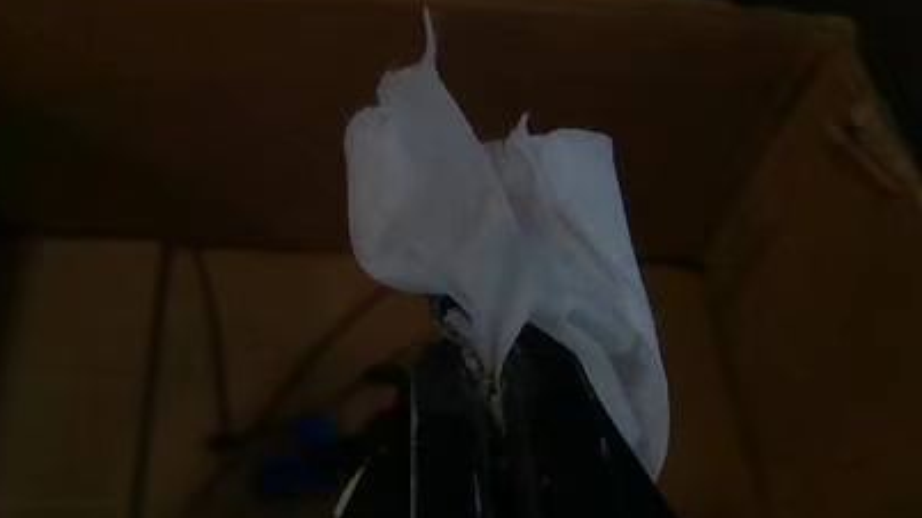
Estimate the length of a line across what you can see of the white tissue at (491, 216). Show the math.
Real size ≈ 5.1 cm
Endpoints: (348, 124), (652, 321)
Size in the image = sqrt((652 - 348)^2 + (321 - 124)^2) = 362 px
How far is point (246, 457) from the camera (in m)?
0.382
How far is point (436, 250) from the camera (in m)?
0.117
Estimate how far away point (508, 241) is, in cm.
11.5
